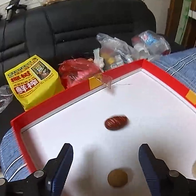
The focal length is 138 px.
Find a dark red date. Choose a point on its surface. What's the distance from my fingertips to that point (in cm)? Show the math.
Where the fingertips would meet: pixel (103, 147), depth ≈ 13.1 cm
Dark red date: pixel (116, 123), depth ≈ 17.1 cm
Forward = object depth - fingertip depth = 17.1 - 13.1 = 4.0 cm
Right of the fingertips ≈ 1.6 cm
Down from the fingertips ≈ -2.1 cm
Straight-line distance = √(forward² + right² + down²) = √(4.0² + 1.6² + (-2.1)²) = 4.8 cm
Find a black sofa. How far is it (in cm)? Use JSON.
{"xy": [80, 20], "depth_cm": 79.2}
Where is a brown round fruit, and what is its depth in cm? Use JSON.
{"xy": [118, 178], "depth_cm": 12.5}
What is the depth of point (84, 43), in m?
0.865
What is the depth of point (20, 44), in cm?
71.1
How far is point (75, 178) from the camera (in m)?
0.140
